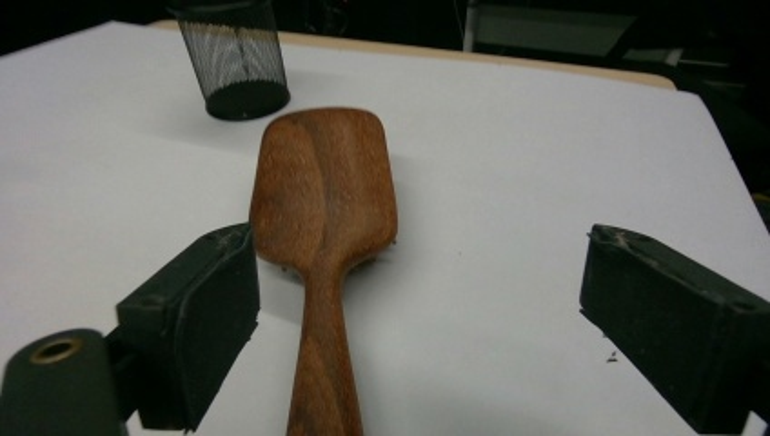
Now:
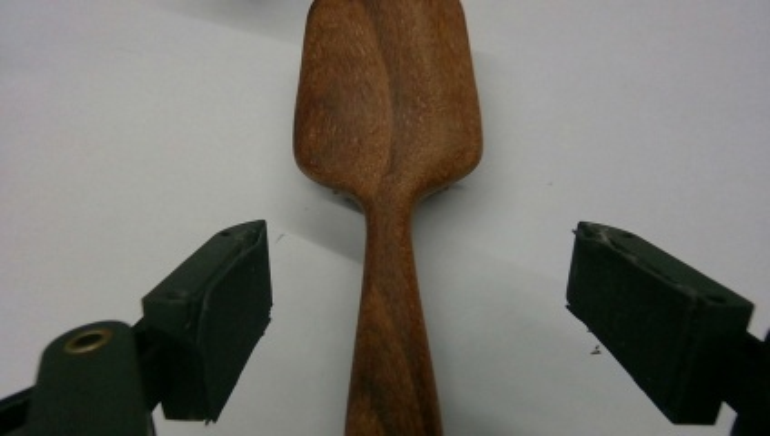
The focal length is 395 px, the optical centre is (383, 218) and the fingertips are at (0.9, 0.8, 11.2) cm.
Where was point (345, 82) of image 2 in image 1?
[289, 183]
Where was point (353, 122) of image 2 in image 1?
[294, 212]
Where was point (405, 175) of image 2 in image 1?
[335, 249]
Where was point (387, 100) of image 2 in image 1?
[321, 195]
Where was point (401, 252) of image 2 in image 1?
[332, 308]
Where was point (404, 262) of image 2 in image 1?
[334, 316]
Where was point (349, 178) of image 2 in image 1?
[291, 255]
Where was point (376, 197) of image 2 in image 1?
[312, 267]
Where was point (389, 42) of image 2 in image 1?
[324, 153]
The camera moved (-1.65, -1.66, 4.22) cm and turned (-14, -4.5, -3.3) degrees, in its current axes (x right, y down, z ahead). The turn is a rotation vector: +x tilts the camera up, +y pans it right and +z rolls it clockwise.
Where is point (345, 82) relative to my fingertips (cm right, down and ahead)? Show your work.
Same point in image 1: (289, 183)
Lens distortion: small
Without the rotation = (289, 183) rotated by (14, 4.5, 3.3) degrees = (322, 78)
Parallax in x = 322 - 345 = -23 px
Pixels from centre = 322 - 383 = -61 px
Depth = (focal length * move right - pixels from centre * move ahead) / parallax = (395 * (-1.65) - (-61) * 4.22) / (-23) = (-651.75 - (-257.42)) / (-23) = -394.33 / (-23) = 17.1 cm
Right of the camera = (x - centre x) * depth / focal length = (345 - 383) * 17.1 / 395 = -1.6 cm
Down from the camera = (y - centre y) * depth / focal length = (82 - 218) * 17.1 / 395 = -5.9 cm
Offset = (right, down, depth) - fingertips = (-1.6, -5.9, 17.1) - (0.9, 0.8, 11.2) = (-2.5, -6.7, 5.9) cm
Would the fingertips close on that exact spot? no
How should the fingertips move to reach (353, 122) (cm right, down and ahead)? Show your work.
Same point in image 1: (294, 212)
Lens distortion: small
Without the rotation = (294, 212) rotated by (14, 4.5, 3.3) degrees = (327, 110)
Parallax in x = 327 - 353 = -26 px
Pixels from centre = 327 - 383 = -56 px
Depth = (focal length * move right - pixels from centre * move ahead) / parallax = (395 * (-1.65) - (-56) * 4.22) / (-26) = (-651.75 - (-236.32)) / (-26) = -415.43 / (-26) = 16.0 cm
Right of the camera = (x - centre x) * depth / focal length = (353 - 383) * 16.0 / 395 = -1.2 cm
Down from the camera = (y - centre y) * depth / focal length = (122 - 218) * 16.0 / 395 = -3.9 cm
Offset = (right, down, depth) - fingertips = (-1.2, -3.9, 16.0) - (0.9, 0.8, 11.2) = (-2.1, -4.7, 4.8) cm
Would the fingertips close on that exact spot? no
